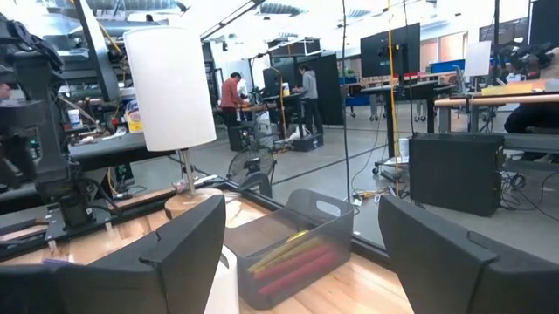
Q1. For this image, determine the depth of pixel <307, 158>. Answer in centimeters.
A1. 412.1

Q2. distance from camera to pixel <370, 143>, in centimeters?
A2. 430.6

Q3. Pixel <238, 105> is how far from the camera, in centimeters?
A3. 444.8

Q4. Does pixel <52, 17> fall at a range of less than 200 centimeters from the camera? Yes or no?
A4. No

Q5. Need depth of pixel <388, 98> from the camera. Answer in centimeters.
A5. 274.5

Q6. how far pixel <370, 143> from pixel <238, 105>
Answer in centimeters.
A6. 211.4

